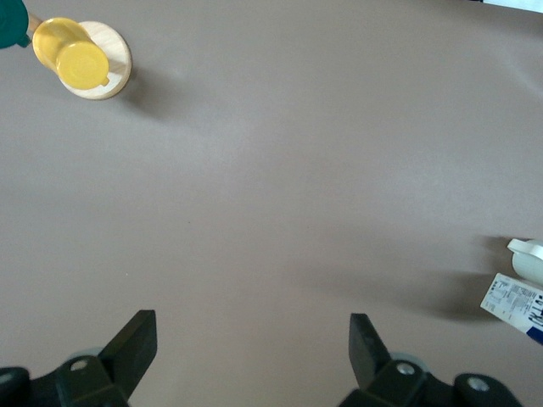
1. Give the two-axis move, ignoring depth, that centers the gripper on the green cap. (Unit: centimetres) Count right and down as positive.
(-25, -23)
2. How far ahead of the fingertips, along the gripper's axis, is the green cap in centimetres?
19
